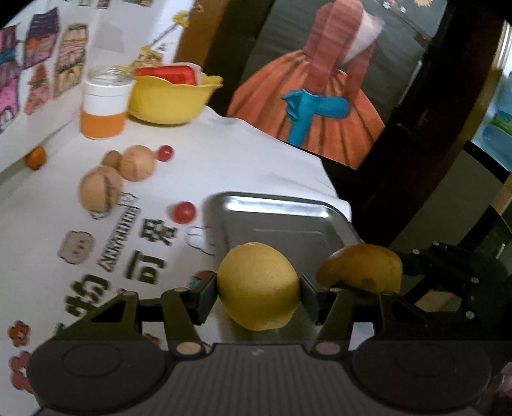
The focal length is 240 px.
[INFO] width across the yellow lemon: 5 cm
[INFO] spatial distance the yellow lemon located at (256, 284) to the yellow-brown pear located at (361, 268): 8 cm
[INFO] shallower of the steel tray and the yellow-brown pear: The yellow-brown pear
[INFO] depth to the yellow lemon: 14 cm
